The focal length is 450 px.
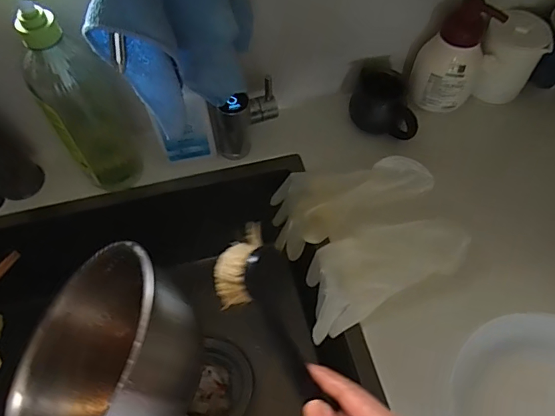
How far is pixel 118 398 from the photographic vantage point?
0.351m

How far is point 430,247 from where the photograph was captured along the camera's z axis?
0.518 metres

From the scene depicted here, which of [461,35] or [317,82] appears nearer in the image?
[461,35]

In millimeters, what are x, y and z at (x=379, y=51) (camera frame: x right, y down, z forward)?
(145, -223, 636)

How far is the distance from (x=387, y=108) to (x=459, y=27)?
13.0 centimetres

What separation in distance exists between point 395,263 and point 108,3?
381mm

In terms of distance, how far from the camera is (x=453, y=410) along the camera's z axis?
1.366 ft

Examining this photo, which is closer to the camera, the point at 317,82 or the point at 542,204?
the point at 542,204

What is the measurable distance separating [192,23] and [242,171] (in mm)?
263

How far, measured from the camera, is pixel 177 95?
384 mm

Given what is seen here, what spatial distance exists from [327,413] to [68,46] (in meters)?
0.411

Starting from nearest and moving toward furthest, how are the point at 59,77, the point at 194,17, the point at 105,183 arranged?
the point at 194,17, the point at 59,77, the point at 105,183

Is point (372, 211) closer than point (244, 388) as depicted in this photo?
Yes

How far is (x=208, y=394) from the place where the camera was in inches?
27.64

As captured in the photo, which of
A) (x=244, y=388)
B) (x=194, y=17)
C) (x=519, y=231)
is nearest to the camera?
(x=194, y=17)

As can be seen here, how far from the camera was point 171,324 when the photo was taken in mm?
393

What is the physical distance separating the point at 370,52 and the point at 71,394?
581 mm

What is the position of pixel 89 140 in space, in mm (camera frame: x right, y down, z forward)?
(-238, -86, 568)

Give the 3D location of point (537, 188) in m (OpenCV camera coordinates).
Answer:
(0.325, -0.024, 0.560)

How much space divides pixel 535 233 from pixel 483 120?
0.234 metres

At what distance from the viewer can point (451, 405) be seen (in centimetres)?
41.9

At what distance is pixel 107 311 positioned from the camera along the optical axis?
0.537m

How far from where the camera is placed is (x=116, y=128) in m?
0.577
